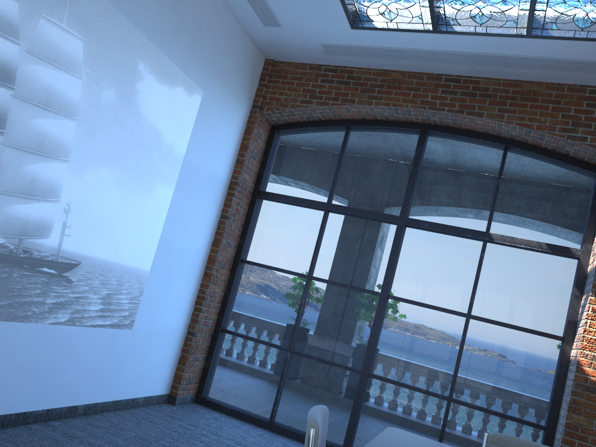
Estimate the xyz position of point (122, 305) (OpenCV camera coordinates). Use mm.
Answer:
(-1543, 543, 4534)

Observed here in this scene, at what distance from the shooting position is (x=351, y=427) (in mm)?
5238

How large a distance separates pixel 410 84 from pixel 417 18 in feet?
3.06

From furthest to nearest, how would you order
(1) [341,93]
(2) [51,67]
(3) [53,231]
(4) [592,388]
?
1. (1) [341,93]
2. (4) [592,388]
3. (3) [53,231]
4. (2) [51,67]

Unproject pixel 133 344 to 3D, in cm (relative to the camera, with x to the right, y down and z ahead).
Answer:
(-153, 94, 479)

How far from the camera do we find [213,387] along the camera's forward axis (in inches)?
232

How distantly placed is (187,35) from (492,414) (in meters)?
4.47

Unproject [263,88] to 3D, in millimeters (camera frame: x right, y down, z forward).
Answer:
(-389, -1774, 5890)

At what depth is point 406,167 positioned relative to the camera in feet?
18.6

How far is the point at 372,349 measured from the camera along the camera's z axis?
5.32 m

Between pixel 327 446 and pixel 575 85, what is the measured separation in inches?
167

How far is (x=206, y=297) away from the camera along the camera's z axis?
5641mm

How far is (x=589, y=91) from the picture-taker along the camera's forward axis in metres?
4.76

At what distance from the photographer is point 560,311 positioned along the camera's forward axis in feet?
16.0

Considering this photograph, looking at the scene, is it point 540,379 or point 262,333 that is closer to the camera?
point 540,379

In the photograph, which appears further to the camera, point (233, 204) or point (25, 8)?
point (233, 204)

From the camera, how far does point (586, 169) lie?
16.3 feet

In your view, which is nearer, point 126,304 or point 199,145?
point 126,304

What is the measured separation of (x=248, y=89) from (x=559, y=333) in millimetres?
4062

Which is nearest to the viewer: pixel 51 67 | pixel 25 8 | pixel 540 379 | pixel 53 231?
pixel 25 8

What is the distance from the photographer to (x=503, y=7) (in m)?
4.04

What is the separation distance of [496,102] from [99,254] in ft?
12.8

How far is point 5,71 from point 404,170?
3888 millimetres
